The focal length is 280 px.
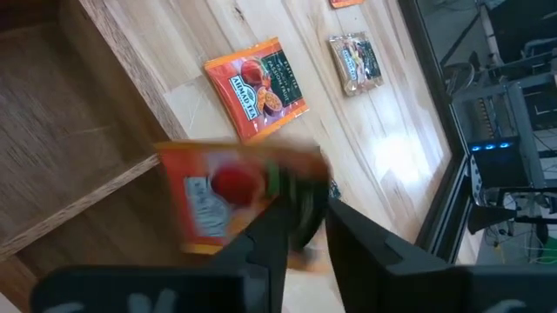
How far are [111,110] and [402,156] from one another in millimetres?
327

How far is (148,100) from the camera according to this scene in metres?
0.116

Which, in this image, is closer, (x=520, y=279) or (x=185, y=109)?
(x=520, y=279)

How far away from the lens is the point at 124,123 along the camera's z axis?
14.7cm

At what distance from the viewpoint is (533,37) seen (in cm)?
339.4

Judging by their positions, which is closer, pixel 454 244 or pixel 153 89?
pixel 153 89

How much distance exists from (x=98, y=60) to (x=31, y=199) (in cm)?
6.7

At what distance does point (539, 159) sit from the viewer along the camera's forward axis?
2.901 meters

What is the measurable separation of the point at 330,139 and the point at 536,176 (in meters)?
3.803

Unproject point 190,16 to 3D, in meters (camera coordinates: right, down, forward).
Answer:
(-0.059, -0.094, 0.187)

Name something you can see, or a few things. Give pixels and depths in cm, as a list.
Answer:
- red-orange tea sachet (227, 200): 11.4 cm

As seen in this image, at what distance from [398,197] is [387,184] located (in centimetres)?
2.7

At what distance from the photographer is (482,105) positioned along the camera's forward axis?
10.675ft

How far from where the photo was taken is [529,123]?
9.288ft

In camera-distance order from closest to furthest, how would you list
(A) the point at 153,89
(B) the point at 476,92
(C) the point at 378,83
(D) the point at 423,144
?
(A) the point at 153,89 < (C) the point at 378,83 < (D) the point at 423,144 < (B) the point at 476,92

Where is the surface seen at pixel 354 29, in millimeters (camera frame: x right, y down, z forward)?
(86, -145, 322)

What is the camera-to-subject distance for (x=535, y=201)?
3.573 m

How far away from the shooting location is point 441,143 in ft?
1.500
